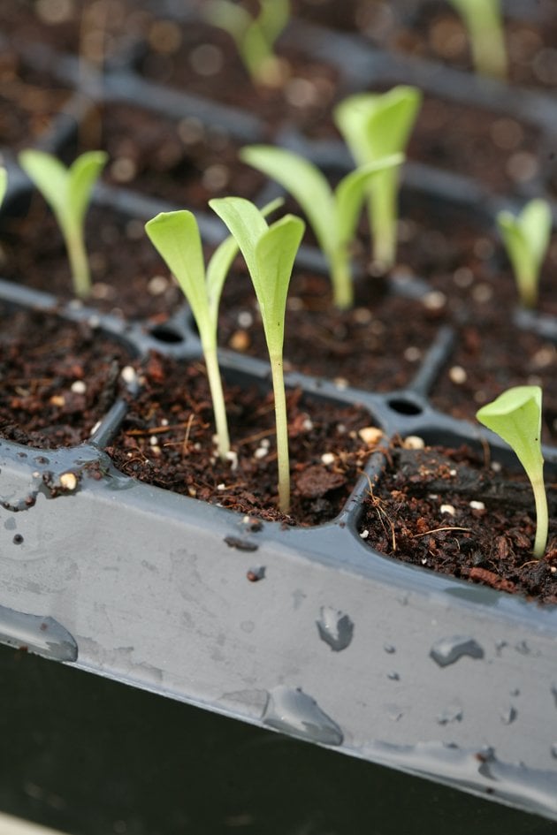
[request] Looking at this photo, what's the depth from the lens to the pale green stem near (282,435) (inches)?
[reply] around 9.0 in
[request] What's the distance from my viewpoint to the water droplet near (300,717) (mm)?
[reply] around 216 mm
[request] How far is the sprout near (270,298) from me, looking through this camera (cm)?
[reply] around 21.8 cm
